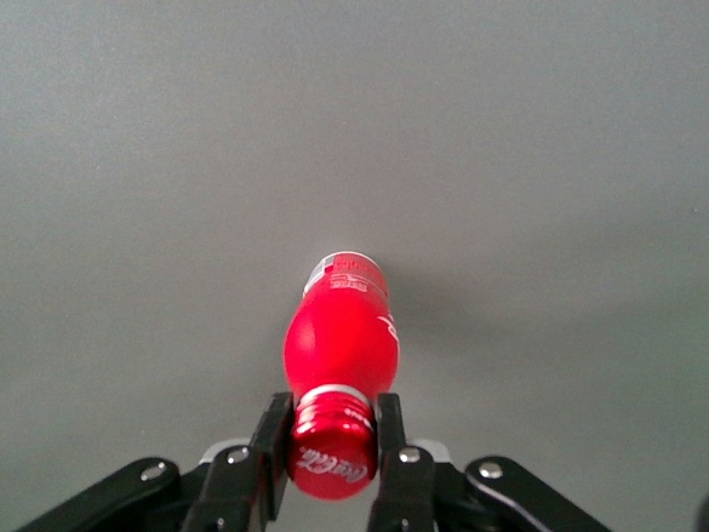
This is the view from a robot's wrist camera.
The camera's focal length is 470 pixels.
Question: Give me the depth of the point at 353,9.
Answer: 276 mm

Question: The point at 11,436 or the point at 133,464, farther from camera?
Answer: the point at 11,436

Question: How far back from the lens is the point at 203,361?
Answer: 322 mm

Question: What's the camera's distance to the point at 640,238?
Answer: 307 mm

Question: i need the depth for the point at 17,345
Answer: 320 mm

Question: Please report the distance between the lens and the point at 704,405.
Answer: 333 mm

